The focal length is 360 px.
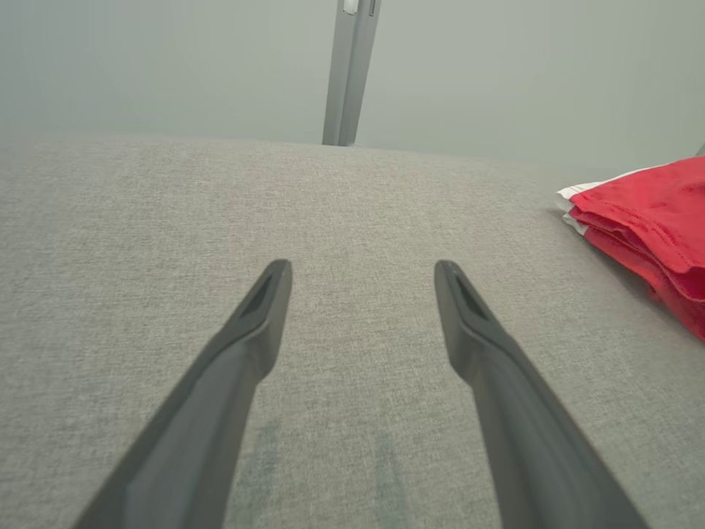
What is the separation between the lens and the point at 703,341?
0.761 feet

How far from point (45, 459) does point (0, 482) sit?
1.4cm

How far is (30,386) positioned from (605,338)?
298mm

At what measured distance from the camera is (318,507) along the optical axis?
0.13m

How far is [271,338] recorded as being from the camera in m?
0.08

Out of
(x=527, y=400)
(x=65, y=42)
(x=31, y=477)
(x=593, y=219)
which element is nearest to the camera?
(x=527, y=400)

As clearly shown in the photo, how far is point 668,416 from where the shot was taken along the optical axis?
18.5 centimetres

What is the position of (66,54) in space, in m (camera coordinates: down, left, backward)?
(-0.321, 0.437, -0.510)

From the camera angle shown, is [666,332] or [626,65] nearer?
[666,332]

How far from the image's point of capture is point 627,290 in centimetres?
25.7

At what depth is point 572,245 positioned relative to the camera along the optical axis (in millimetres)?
288

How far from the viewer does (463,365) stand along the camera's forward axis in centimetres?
8.5

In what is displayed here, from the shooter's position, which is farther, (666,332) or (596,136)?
(596,136)

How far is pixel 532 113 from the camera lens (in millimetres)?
747

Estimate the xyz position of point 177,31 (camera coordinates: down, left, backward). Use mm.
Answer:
(-365, 273, -530)

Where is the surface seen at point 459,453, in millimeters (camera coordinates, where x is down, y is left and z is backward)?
(81, -46, -154)

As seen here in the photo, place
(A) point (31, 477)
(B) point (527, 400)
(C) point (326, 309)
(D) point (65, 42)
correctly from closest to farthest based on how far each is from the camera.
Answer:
(B) point (527, 400) < (A) point (31, 477) < (C) point (326, 309) < (D) point (65, 42)

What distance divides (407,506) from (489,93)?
2.511 ft

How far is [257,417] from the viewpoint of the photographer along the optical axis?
150mm

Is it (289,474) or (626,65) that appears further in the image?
(626,65)

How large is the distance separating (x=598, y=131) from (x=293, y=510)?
3.234 feet

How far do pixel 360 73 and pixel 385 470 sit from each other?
657 millimetres

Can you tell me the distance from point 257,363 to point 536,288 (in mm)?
214
